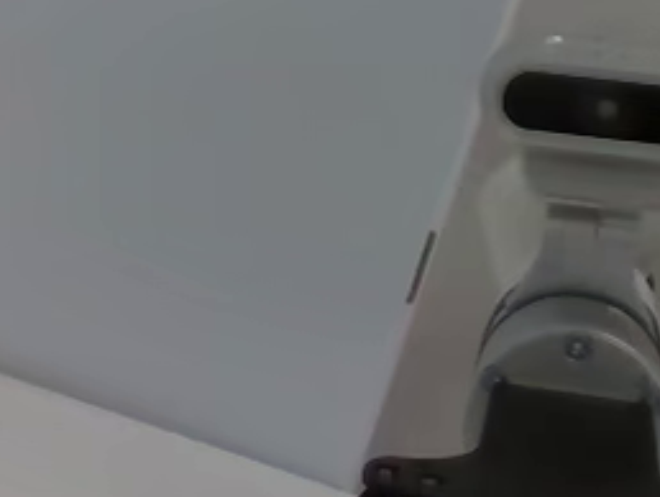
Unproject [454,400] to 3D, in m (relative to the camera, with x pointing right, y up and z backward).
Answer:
(0.137, -0.169, -1.727)

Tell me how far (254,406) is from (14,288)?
0.152 meters

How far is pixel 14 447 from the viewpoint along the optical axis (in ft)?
2.601

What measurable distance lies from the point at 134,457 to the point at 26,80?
218mm

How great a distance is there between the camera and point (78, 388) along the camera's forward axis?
89.4 centimetres

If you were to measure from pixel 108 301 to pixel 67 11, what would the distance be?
0.164 m

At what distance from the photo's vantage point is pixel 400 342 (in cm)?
88.8

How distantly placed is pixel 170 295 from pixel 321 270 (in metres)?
0.087

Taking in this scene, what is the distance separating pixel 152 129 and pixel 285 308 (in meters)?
0.126

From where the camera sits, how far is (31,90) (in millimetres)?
871

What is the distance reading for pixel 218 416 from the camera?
894mm

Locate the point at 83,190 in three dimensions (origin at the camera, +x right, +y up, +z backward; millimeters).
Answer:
(-139, 33, -878)

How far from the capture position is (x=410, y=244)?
87.4 centimetres

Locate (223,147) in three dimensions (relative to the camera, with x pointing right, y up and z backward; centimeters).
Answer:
(-5.9, 5.7, -86.8)

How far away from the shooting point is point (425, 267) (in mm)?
881

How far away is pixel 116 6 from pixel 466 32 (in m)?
0.194

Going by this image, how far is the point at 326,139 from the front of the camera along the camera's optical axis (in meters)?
0.864

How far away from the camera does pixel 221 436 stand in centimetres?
89.4
